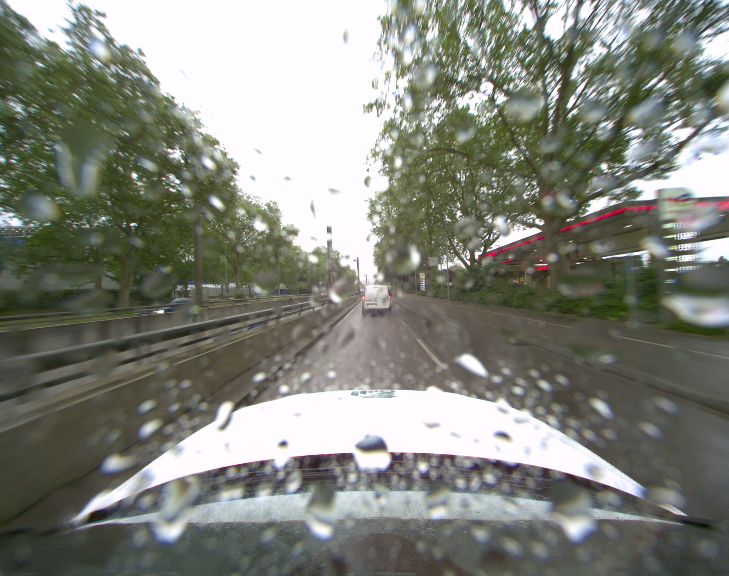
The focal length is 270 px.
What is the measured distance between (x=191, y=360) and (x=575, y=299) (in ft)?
62.3

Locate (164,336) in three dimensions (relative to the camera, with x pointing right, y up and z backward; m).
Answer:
(-9.78, -2.36, -13.01)

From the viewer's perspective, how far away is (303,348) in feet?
21.7

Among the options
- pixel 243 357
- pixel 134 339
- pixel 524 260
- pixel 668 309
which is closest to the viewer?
pixel 243 357

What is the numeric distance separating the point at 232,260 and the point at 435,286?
1641 inches

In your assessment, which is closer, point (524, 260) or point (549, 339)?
point (549, 339)

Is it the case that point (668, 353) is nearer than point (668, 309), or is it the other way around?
point (668, 353)

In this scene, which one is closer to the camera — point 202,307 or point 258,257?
point 202,307

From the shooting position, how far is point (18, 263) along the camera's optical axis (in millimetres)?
20673

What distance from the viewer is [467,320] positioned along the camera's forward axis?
1248 centimetres

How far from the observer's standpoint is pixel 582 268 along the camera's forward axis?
89.0ft

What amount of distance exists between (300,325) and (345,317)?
688cm

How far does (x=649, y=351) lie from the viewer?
5547mm

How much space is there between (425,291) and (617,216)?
30606 mm

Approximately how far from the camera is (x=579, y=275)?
27.5 metres

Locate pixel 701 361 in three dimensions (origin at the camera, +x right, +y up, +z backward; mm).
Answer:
(5756, -1287, -4740)

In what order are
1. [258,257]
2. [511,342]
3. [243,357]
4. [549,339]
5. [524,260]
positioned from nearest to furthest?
[243,357]
[549,339]
[511,342]
[524,260]
[258,257]

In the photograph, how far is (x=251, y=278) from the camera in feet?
233

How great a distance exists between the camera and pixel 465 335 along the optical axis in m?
8.98

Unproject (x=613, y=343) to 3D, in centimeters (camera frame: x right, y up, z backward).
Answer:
(559, -129, -626)

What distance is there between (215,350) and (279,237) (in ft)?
97.4

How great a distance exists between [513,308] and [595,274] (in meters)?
14.3

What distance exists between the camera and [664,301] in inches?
343
